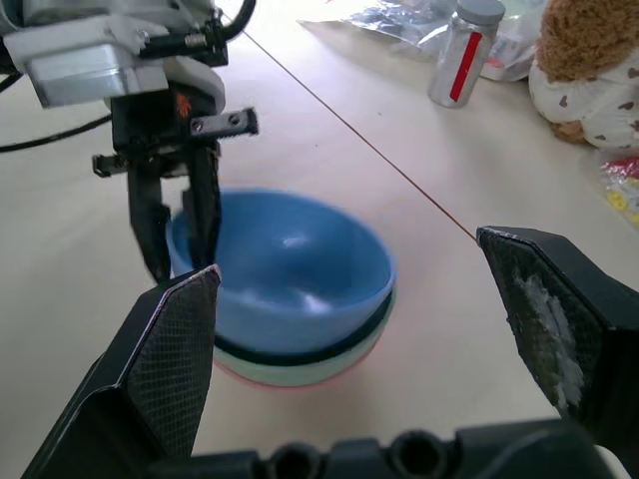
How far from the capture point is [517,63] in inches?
19.68

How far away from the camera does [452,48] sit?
0.432 metres

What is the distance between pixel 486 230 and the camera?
0.100m

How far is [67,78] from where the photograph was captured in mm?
128

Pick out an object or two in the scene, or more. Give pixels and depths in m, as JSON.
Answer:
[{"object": "pink bowl", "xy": [299, 381], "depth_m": 0.208}, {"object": "green bowl", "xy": [343, 357], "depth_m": 0.202}]

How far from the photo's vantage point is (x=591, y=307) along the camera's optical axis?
0.197 ft

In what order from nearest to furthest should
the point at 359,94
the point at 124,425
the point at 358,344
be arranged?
the point at 124,425 < the point at 358,344 < the point at 359,94

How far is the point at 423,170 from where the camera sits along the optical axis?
40.8 cm

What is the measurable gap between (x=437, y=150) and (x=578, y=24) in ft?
0.543

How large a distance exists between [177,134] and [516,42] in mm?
492

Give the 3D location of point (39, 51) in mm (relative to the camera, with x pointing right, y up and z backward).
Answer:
(-89, 61, -125)

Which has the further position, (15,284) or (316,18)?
(316,18)

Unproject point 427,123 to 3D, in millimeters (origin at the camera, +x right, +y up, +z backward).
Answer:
(132, 135, -456)

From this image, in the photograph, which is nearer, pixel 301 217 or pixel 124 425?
pixel 124 425

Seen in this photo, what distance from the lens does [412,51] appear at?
0.547m

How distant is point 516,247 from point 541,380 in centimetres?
2.6

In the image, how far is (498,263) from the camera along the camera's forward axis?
0.300ft

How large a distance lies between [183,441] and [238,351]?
0.114 metres
